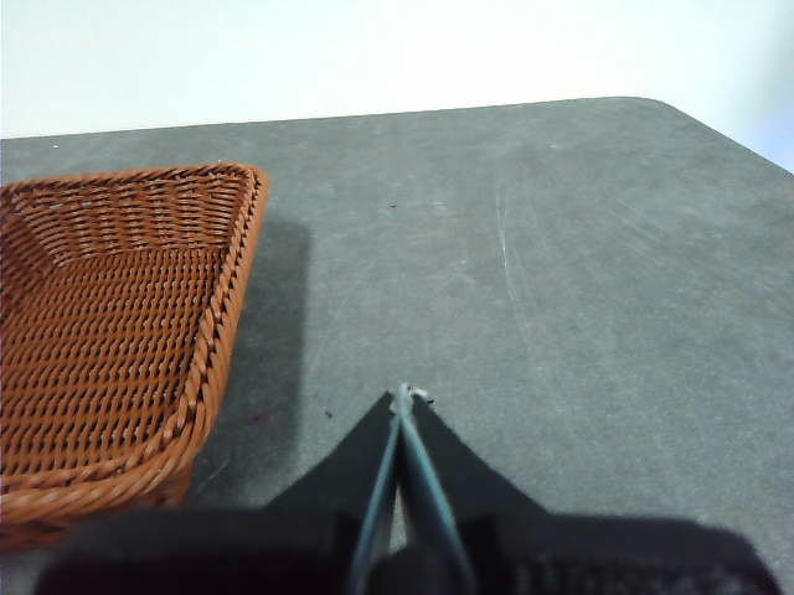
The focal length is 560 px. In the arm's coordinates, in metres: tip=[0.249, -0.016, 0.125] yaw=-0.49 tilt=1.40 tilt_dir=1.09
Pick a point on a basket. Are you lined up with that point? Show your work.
Basket: pixel (230, 322)
Where the gripper would land if it went straight down: below the picture
Gap right in the picture ≈ -0.080 m
Gap up in the picture ≈ 0.108 m
Picture right, in the arm's axes = (cos(yaw), sin(yaw)) = (cos(-0.49), sin(-0.49)) = (0.882, -0.471)
Picture up, in the arm's axes = (-sin(yaw), cos(yaw)) = (0.471, 0.882)
Move = gap right * picture right + gap up * picture up = -0.080 * (0.882, -0.471) + 0.108 * (0.471, 0.882) = (-0.020, 0.133) m
Goal = tip + move = (0.249, -0.016) + (-0.020, 0.133) = (0.229, 0.117) m
Length of the move = sqrt((-0.020)^2 + 0.133^2) = 0.134 m
Lined up (within 0.02 m)? 0.134 >= 0.02, so no
